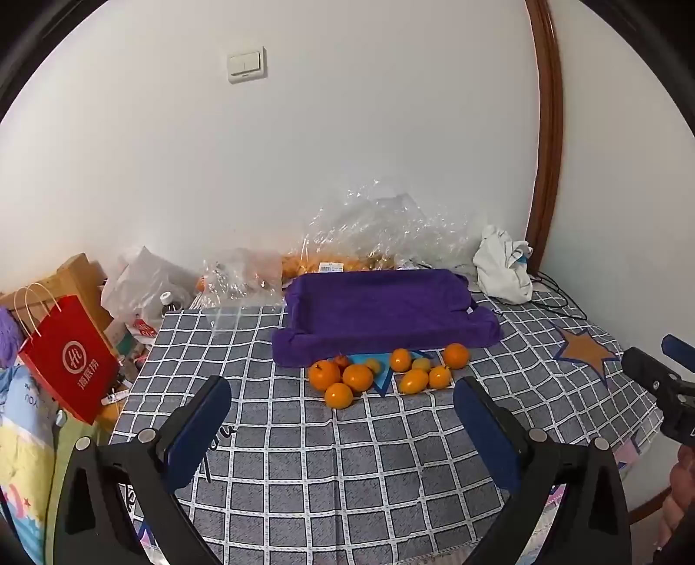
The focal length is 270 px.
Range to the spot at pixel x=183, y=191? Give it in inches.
Roughly 21.7in.

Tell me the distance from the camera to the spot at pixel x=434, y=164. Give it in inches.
Roughly 22.9in.

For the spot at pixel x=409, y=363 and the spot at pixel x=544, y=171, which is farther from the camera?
The spot at pixel x=544, y=171.

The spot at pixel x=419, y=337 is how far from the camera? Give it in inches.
Roughly 15.8in.

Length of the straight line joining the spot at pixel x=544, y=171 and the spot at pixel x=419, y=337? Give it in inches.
Roughly 26.0in.

